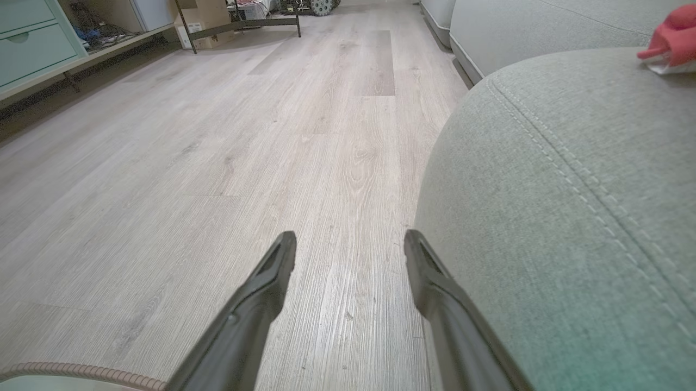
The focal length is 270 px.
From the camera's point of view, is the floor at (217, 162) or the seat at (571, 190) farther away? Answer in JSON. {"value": "floor"}
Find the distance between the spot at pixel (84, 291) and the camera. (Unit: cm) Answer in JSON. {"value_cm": 50.2}
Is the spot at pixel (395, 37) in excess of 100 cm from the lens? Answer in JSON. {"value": true}
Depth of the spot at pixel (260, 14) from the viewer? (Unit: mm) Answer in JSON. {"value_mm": 2412}
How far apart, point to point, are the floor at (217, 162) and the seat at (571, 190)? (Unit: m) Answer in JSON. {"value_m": 0.832}
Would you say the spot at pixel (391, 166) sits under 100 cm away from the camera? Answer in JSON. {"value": true}
